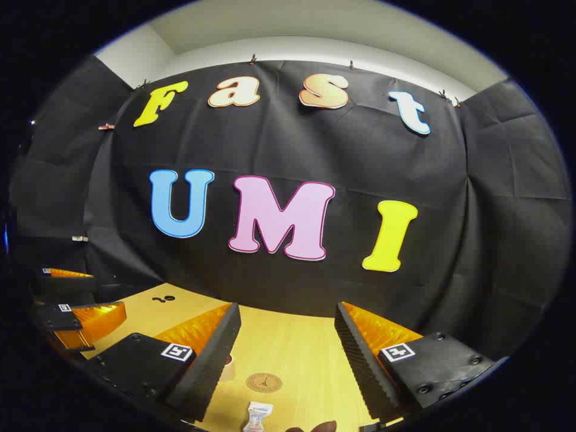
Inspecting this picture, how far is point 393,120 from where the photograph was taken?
24.01 inches

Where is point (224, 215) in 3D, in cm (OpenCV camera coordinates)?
(-24.7, -0.2, 71.6)

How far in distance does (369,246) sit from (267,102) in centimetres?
75.5

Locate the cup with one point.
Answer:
(227, 367)

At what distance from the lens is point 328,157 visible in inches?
25.93

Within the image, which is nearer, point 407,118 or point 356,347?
point 356,347

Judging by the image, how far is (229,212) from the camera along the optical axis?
0.71m

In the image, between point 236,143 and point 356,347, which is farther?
point 236,143

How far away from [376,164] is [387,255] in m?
0.39

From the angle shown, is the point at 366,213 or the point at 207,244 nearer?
the point at 366,213

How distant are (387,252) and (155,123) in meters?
1.26

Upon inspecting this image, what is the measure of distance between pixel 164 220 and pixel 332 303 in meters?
0.83

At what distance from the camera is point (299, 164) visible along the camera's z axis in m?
0.67

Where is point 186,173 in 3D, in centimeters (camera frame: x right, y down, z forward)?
(-42.5, -20.5, 71.2)

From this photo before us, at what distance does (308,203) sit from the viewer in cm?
67.5

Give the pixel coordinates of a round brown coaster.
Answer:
(264,383)

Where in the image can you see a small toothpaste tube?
(257, 416)

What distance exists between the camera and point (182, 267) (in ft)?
2.54

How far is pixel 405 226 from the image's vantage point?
63.3 cm

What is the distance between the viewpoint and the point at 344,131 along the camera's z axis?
63.7cm
